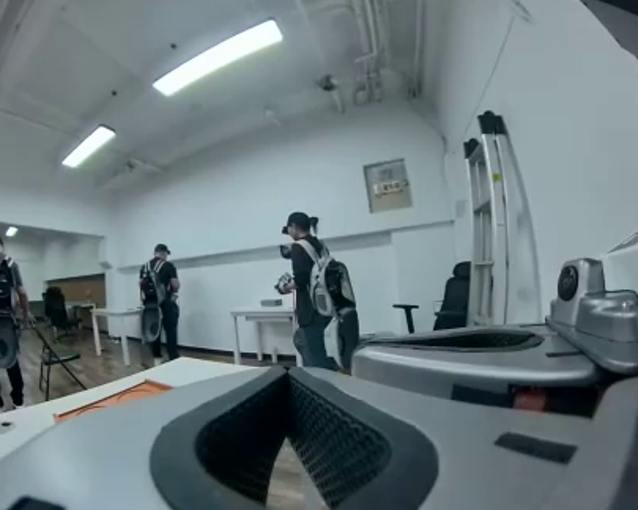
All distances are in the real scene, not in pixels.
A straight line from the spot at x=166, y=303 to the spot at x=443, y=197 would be 336.6 centimeters long.
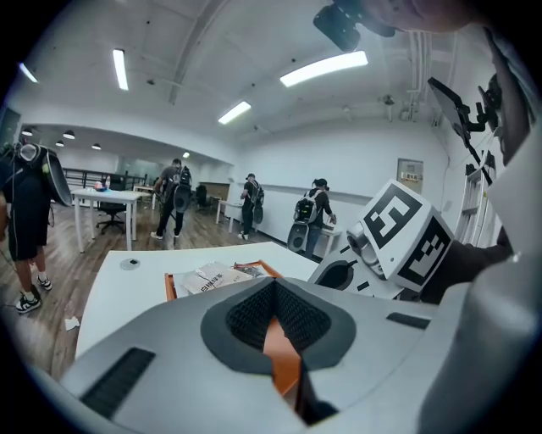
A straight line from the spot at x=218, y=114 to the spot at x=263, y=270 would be 440.0 centimeters long.
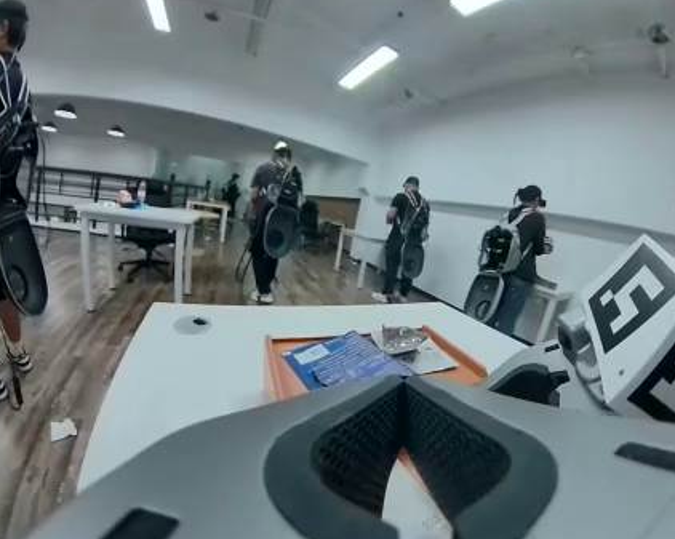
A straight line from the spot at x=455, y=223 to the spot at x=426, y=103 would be 210.2 centimeters long.
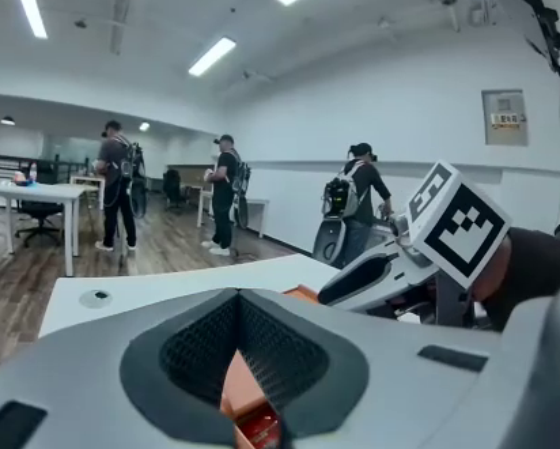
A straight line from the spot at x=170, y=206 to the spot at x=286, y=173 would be 358.6 centimeters long.
